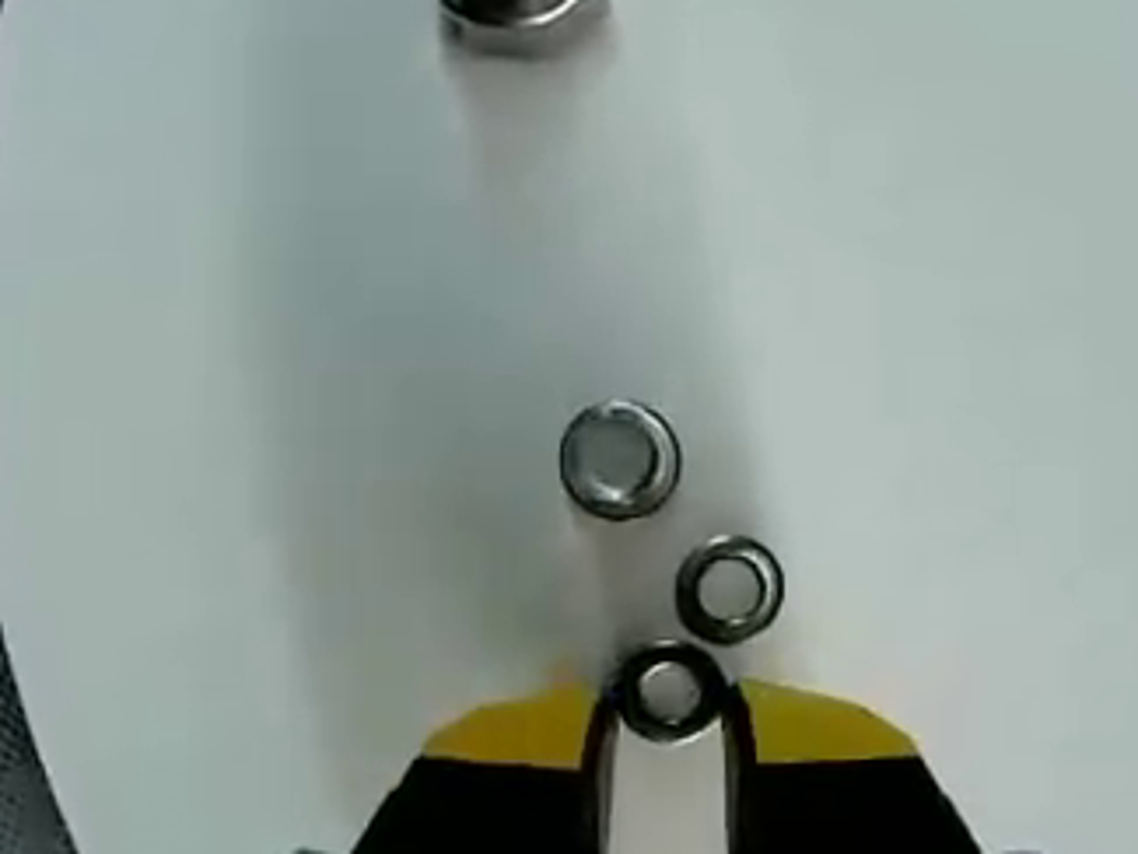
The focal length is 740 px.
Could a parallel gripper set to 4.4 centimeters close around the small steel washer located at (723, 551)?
Yes
